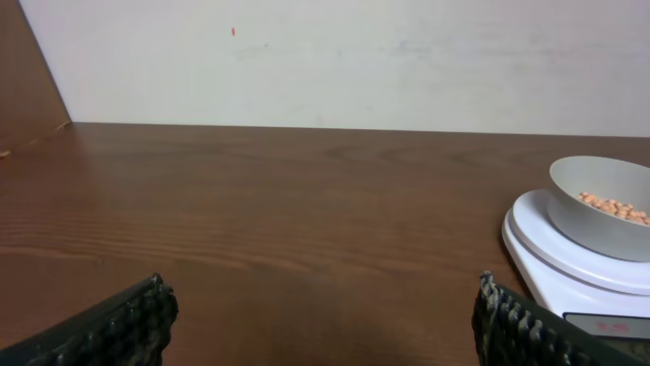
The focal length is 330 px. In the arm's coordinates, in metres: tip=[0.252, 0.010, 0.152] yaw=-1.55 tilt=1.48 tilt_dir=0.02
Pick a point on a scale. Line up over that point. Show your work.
Scale: at (590, 286)
Spot straight below the gripper: below the picture
Offset right in the picture ≈ 0.217 m
Offset up in the picture ≈ 0.123 m
Picture right, in the arm's axes = (cos(yaw), sin(yaw)) = (cos(-1.55), sin(-1.55)) = (0.021, -1.000)
Picture up, in the arm's axes = (-sin(yaw), cos(yaw)) = (1.000, 0.021)
Move = offset right × picture right + offset up × picture up = 0.217 × (0.021, -1.000) + 0.123 × (1.000, 0.021) = (0.128, -0.214) m
New position = tip + move = (0.252, 0.010) + (0.128, -0.214) = (0.380, -0.204) m
Distance to move = √(0.128² + (-0.214)²) = 0.249 m
Lined up before the move (within 0.02 m)? 0.249 ≥ 0.02, so no
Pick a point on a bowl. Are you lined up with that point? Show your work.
Bowl: at (612, 178)
Spot straight below the gripper: below the picture
Offset right in the picture ≈ 0.290 m
Offset up in the picture ≈ 0.223 m
Picture right, in the arm's axes = (cos(yaw), sin(yaw)) = (cos(-1.55), sin(-1.55)) = (0.021, -1.000)
Picture up, in the arm's axes = (-sin(yaw), cos(yaw)) = (1.000, 0.021)
Move = offset right × picture right + offset up × picture up = 0.290 × (0.021, -1.000) + 0.223 × (1.000, 0.021) = (0.229, -0.285) m
New position = tip + move = (0.252, 0.010) + (0.229, -0.285) = (0.481, -0.275) m
Distance to move = √(0.229² + (-0.285)²) = 0.366 m
Lined up (within 0.02 m)? 0.366 ≥ 0.02, so no
